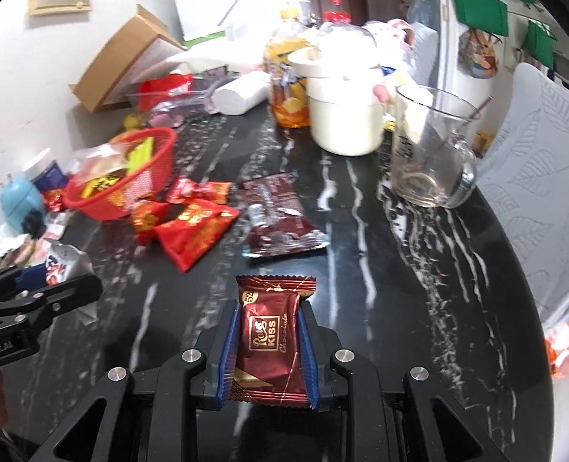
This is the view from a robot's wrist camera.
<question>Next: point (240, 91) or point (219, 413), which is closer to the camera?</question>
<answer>The nearer one is point (219, 413).</answer>
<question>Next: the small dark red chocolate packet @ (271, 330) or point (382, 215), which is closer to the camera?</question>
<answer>The nearer one is the small dark red chocolate packet @ (271, 330).</answer>
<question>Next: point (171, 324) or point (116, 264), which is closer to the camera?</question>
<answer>The nearer one is point (171, 324).</answer>
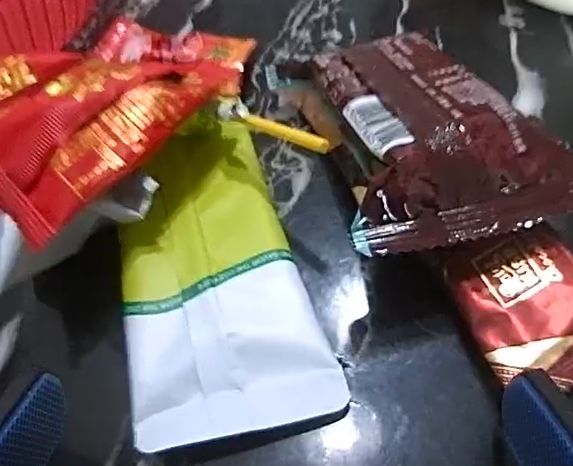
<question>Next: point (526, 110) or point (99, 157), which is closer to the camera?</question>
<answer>The nearer one is point (99, 157).</answer>
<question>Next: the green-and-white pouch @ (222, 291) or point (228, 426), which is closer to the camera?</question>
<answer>The nearer one is point (228, 426).</answer>
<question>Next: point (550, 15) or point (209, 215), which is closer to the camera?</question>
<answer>The nearer one is point (209, 215).</answer>
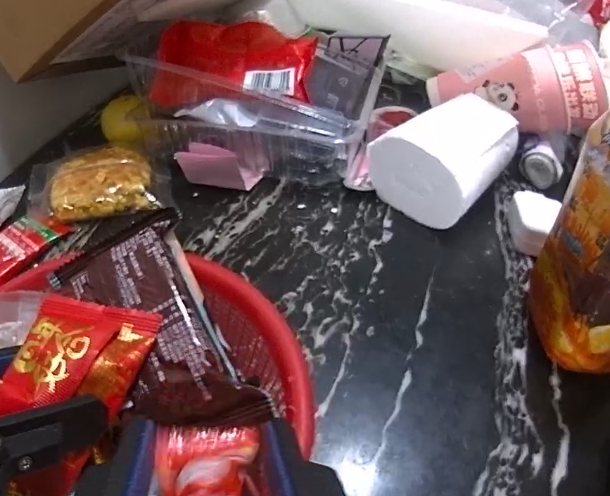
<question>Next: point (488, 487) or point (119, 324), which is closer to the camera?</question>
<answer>The nearer one is point (119, 324).</answer>
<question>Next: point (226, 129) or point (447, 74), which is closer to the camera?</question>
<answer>The nearer one is point (226, 129).</answer>
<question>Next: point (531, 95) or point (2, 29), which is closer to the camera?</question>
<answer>The nearer one is point (2, 29).</answer>
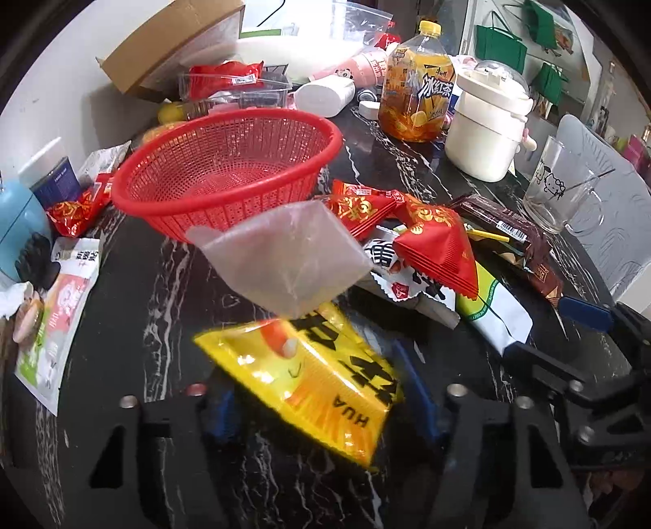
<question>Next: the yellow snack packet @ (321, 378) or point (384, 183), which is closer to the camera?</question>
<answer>The nearer one is the yellow snack packet @ (321, 378).</answer>
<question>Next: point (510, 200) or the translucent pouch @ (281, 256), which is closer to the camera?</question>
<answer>The nearer one is the translucent pouch @ (281, 256).</answer>
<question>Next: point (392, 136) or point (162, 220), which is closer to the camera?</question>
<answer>The nearer one is point (162, 220).</answer>
